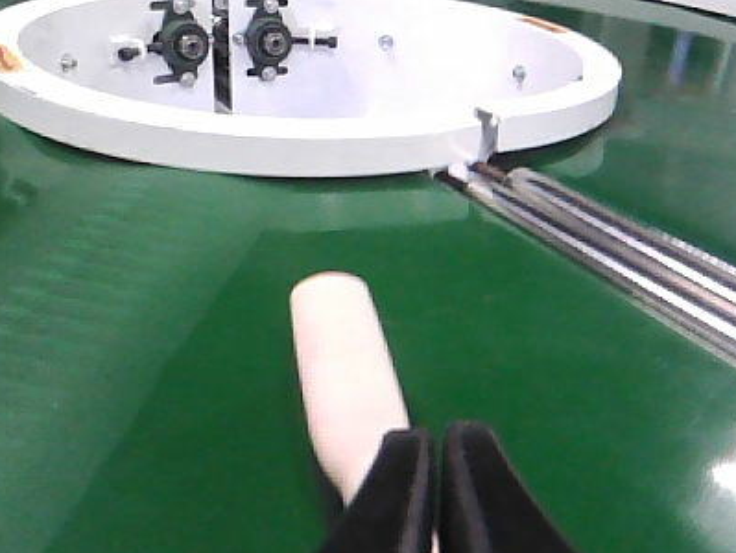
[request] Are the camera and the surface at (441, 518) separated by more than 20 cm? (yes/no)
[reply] no
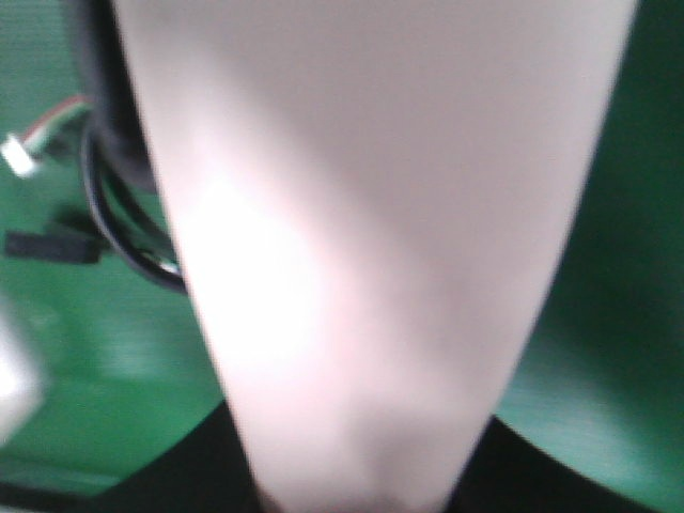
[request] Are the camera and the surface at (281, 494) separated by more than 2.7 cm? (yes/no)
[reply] yes
